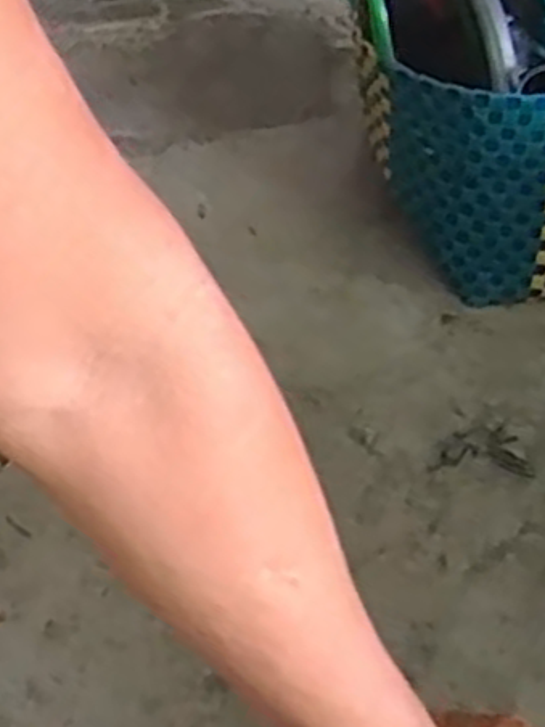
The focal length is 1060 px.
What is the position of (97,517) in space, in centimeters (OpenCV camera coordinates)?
(-5.2, 4.5, 32.3)

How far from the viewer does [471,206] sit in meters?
1.215

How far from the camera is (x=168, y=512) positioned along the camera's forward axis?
31.9 centimetres

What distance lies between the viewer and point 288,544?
33.7 centimetres

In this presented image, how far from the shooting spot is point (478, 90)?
1100mm

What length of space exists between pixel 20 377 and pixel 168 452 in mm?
53

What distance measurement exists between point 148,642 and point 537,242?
613 millimetres

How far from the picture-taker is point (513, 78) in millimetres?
1093

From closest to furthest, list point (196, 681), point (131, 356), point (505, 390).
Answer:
point (131, 356) → point (196, 681) → point (505, 390)

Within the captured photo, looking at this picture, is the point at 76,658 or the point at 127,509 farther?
the point at 76,658

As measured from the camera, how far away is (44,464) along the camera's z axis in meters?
0.313

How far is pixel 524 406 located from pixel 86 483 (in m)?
0.941

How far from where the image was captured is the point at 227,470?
0.320m

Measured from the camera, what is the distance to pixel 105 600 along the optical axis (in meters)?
1.078

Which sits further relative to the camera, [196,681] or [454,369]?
[454,369]

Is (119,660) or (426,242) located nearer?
(119,660)

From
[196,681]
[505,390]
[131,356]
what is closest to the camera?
[131,356]

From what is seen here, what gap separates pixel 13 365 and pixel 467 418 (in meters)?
0.968

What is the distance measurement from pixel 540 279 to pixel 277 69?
22.46 inches

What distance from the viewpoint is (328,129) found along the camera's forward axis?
1522 mm

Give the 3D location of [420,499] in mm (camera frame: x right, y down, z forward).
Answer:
(156, 142, 1148)

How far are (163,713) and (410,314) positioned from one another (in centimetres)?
54.5

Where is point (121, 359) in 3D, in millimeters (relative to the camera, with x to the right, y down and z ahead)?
(-42, -1, 297)
